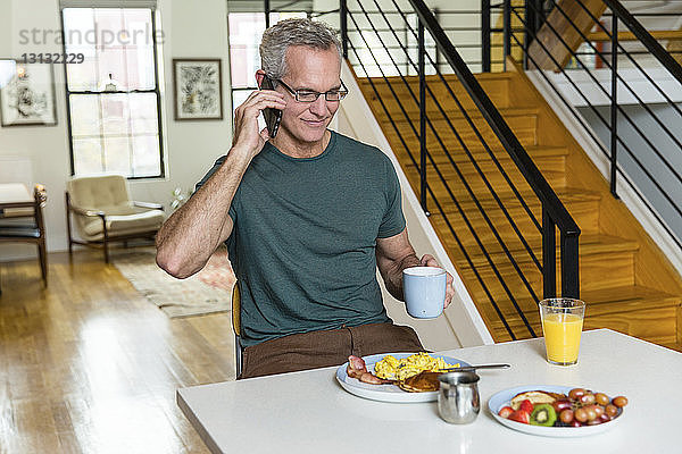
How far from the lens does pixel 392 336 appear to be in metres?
2.13

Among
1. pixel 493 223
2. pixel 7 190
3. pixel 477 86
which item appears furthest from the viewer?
pixel 7 190

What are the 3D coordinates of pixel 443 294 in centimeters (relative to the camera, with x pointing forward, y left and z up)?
(168, -20, -13)

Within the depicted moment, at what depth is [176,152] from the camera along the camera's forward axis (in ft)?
30.8

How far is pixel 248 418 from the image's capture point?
4.41ft

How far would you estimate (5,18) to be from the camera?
869cm

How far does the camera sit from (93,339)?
17.0 feet

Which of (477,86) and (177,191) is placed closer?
(477,86)

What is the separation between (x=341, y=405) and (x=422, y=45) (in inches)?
85.7

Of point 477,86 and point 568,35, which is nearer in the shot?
point 477,86

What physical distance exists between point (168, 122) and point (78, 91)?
99 centimetres

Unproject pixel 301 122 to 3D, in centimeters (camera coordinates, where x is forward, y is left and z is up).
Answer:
(206, 9, 25)

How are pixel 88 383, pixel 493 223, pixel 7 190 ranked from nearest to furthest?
pixel 493 223 → pixel 88 383 → pixel 7 190

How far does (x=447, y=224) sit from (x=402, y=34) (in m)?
6.70

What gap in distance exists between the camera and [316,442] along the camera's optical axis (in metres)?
1.24

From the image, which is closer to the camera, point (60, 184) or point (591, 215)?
point (591, 215)

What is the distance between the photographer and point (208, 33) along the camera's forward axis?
940cm

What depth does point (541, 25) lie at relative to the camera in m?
4.48

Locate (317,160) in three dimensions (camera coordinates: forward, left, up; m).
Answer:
(2.17, 0.06, 0.17)

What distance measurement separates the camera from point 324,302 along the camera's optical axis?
2.11 metres

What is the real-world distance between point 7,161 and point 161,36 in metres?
2.11

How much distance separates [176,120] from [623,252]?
22.1 ft

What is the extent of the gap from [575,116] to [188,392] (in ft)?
9.75
